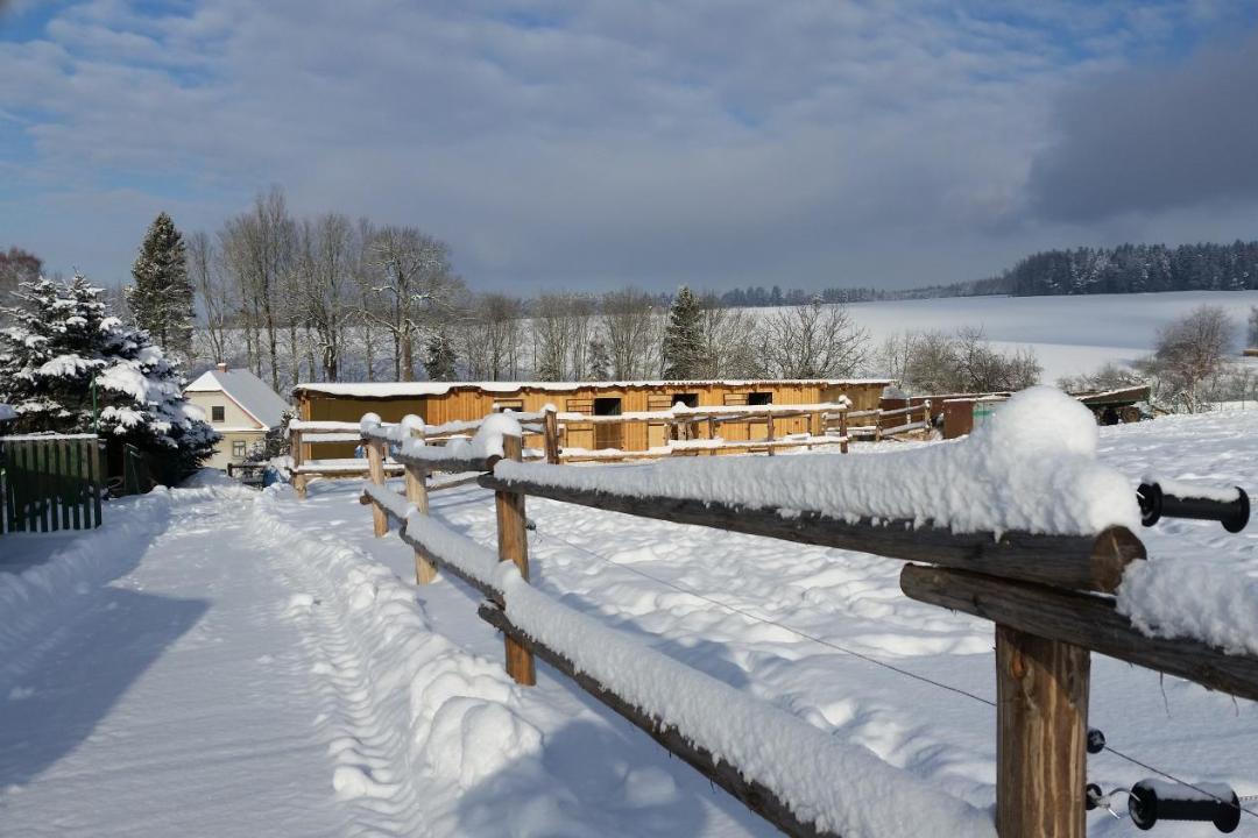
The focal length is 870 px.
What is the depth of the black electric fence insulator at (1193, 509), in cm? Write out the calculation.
Edges: (1137, 502), (1250, 510)
Actual size ≈ 19.5 cm
Size in the image = √((1250 - 1137)² + (510 - 502)²) = 113 px
Depth = focal length × actual size / size in the image = 870 × 19.5 / 113 = 150.1 cm
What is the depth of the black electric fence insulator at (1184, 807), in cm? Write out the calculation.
Edges: (1127, 804), (1241, 809)
Actual size ≈ 18.4 cm
Size in the image = √((1241 - 1127)² + (809 - 804)²) = 114 px
Depth = focal length × actual size / size in the image = 870 × 18.4 / 114 = 140.4 cm
